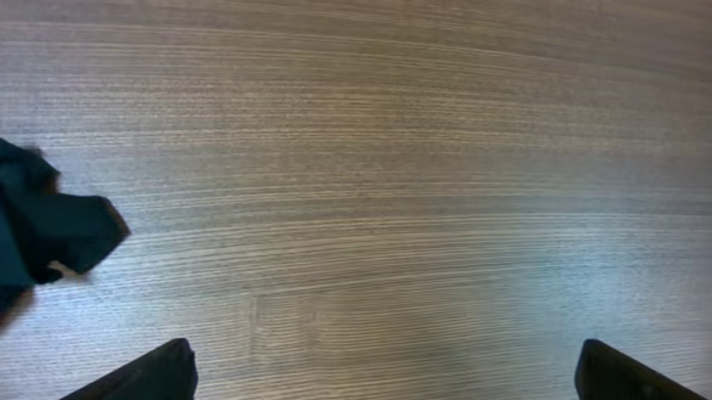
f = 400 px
In 3D, how far are the fingertips from the black garment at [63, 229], in cm? -> 22.5
